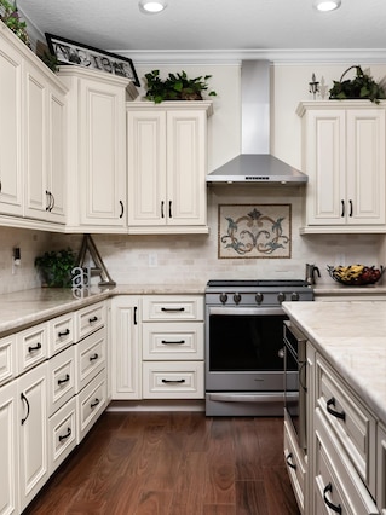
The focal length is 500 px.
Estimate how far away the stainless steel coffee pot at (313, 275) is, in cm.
406.2
